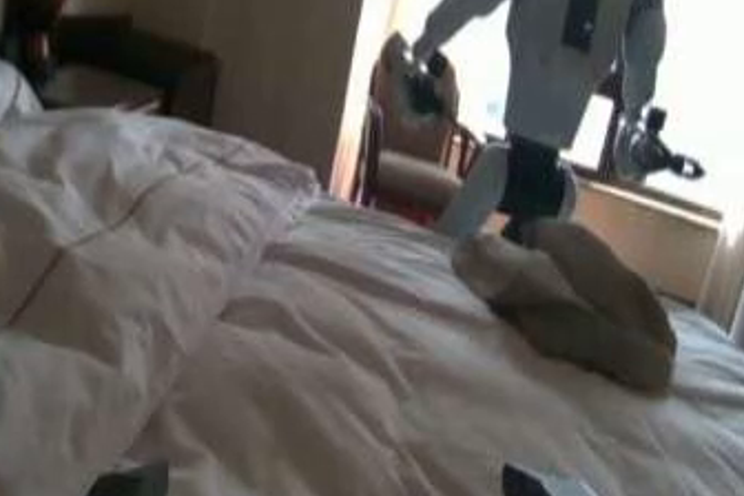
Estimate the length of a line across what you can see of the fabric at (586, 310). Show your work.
Real size: about 38.8 cm
Endpoints: (510, 241), (668, 384)
Apparent size = sqrt((668 - 510)^2 + (384 - 241)^2) = 213 px
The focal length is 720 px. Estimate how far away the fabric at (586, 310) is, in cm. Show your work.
Depth = focal length * real size / apparent size = 720 * 38.8 / 213 = 131.2 cm
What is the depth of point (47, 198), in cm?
97.4
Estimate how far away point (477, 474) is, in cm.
82.9
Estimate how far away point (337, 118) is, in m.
3.531
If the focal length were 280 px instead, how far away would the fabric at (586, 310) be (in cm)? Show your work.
Depth = focal length * real size / apparent size = 280 * 38.8 / 213 = 51.0 cm
